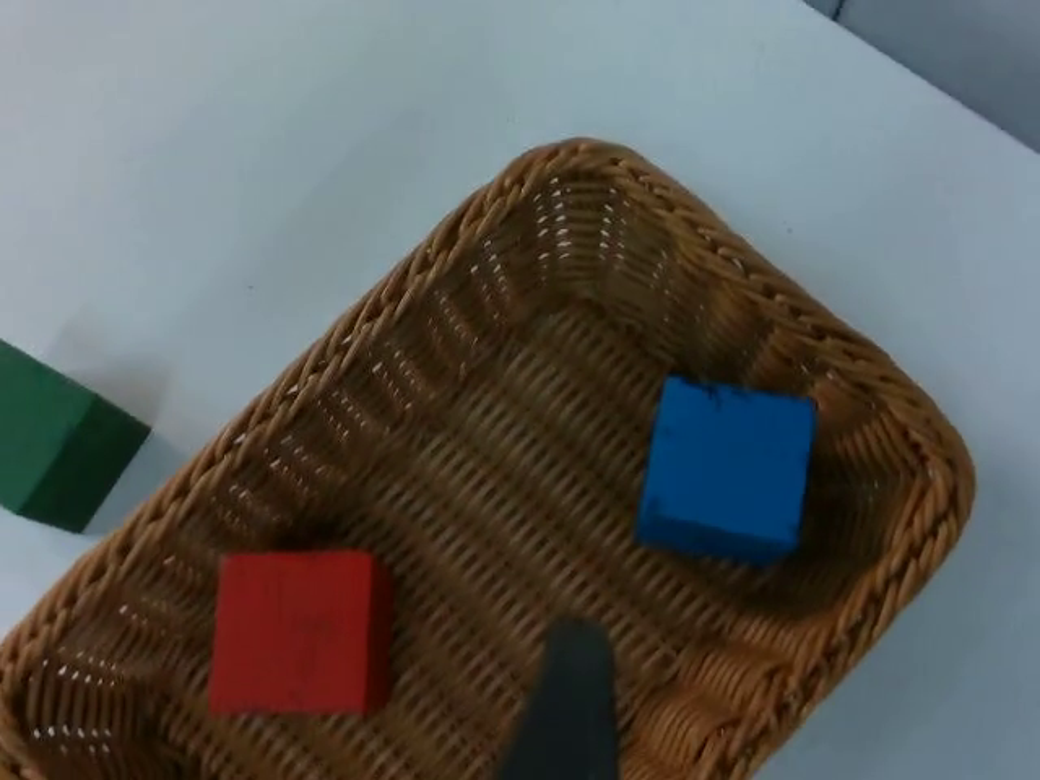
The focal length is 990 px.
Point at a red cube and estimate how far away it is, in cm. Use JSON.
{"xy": [304, 618], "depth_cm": 31.6}
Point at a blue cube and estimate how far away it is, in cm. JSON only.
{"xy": [727, 470], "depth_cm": 32.3}
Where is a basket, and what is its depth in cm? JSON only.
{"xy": [460, 434], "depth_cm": 38.4}
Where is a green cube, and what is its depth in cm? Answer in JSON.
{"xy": [70, 442], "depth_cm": 35.2}
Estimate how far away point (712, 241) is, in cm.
34.4
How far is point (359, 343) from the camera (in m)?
0.34
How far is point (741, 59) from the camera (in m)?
0.43
